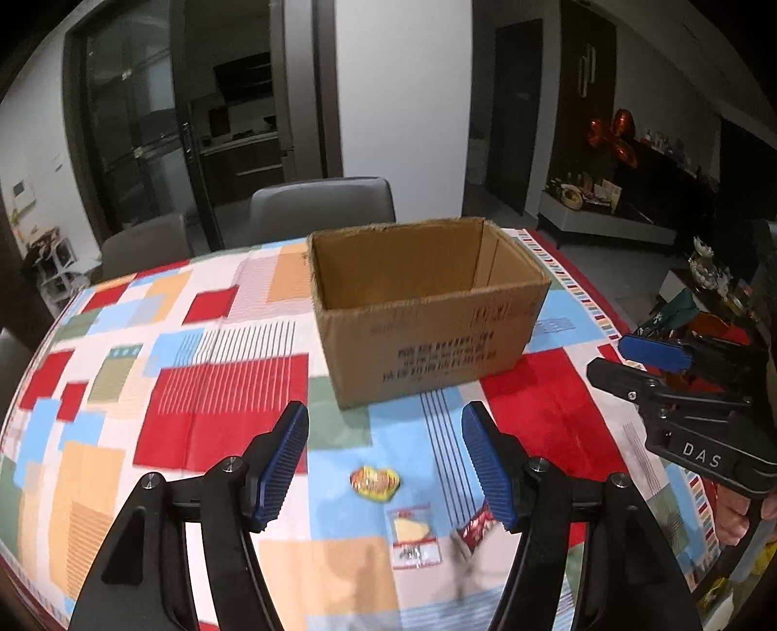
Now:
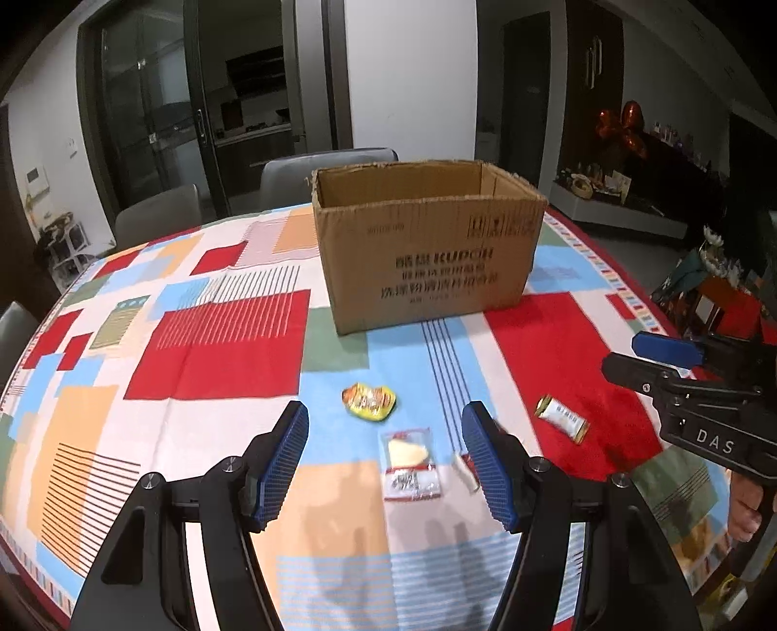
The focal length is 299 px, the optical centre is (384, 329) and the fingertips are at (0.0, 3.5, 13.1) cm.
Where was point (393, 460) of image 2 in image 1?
[399, 535]
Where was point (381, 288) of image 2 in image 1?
[383, 374]
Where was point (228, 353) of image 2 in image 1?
[232, 425]
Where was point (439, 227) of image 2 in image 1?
[442, 322]
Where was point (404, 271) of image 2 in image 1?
[406, 359]
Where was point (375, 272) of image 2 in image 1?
[378, 363]
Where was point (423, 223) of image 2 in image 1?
[427, 320]
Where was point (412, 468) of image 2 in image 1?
[416, 542]
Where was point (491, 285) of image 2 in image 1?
[489, 360]
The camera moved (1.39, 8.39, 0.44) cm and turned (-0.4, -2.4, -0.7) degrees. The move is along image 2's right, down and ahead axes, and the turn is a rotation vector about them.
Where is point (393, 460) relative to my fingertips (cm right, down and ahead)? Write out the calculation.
Match in image 1: (399, 535)
Lens distortion: too large to triangulate
Depth by eye ~ 22.3 cm
Right of the camera ~ 0.7 cm
Down from the camera ~ 10.4 cm
Offset = (right, down, depth) - fingertips = (0.7, 10.4, 22.3) - (0.0, 3.5, 13.1) = (0.7, 6.9, 9.2) cm
Would closing now pinch that exact spot? no
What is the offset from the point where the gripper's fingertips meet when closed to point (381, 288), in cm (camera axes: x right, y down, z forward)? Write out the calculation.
Match in image 1: (383, 374)
Lens distortion: small
Without the rotation = (383, 374) rotated by (0.4, 2.4, 0.7) degrees = (395, 372)
Shift in y = 372 - 288 = 84 px
Pixels from centre = 372 - 329 = 43 px
Depth = (focal length * move down - pixels from centre * move ahead) / shift = (299 * 8.39 - 43 * 0.44) / 84 = (2508.61 - 18.92) / 84 = 2489.69 / 84 = 29.6 cm
Right of the camera = (x - centre x) * depth / focal length = (381 - 384) * 29.6 / 299 = -0.3 cm
Down from the camera = (y - centre y) * depth / focal length = (288 - 329) * 29.6 / 299 = -4.1 cm
Offset = (right, down, depth) - fingertips = (-0.3, -4.1, 29.6) - (0.0, 3.5, 13.1) = (-0.3, -7.6, 16.5) cm
Would closing now pinch that exact spot? no
